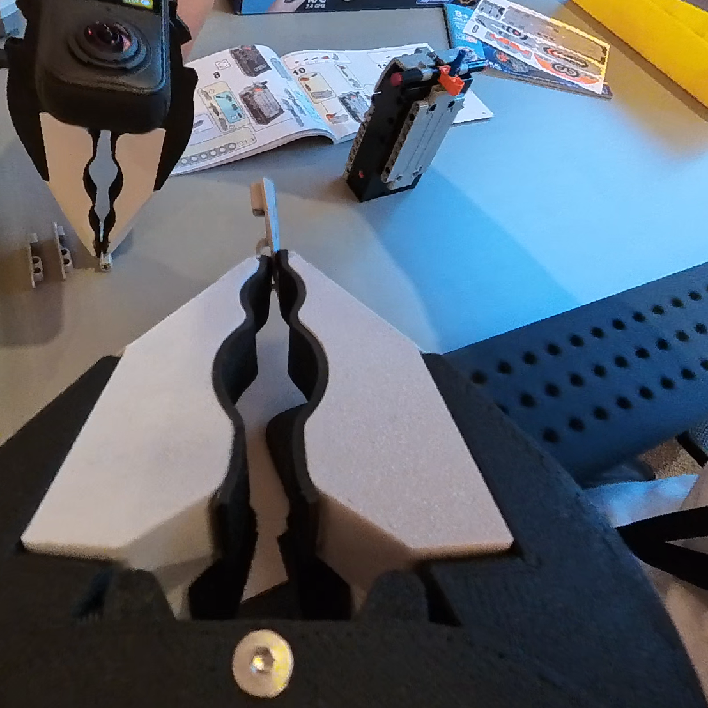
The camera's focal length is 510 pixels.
### depth from camera for the yellow lid at pixel [674, 37]
Report lengths in centimeters. Digits only.
63.0

### For the open instruction booklet at pixel [282, 97] and the sticker sheet at pixel [535, 50], which is farther from the camera?
sticker sheet

### What depth would a depth sensor at the camera report for the point at [342, 508]? Report lengths in centimeters. Digits only.
7.2

### Depth of the grey table at pixel [528, 223] from the viewer? Report lengths in centimeters. Digits only.
45.7

### which is nearer, the point at [315, 96] or the point at [419, 538]
point at [419, 538]

### Estimate how far from the lens the point at [551, 248] is. Report lengths in centimeters. Digits only.
45.0

### Farther one, the point at [321, 452] or the point at [507, 290]?
point at [507, 290]

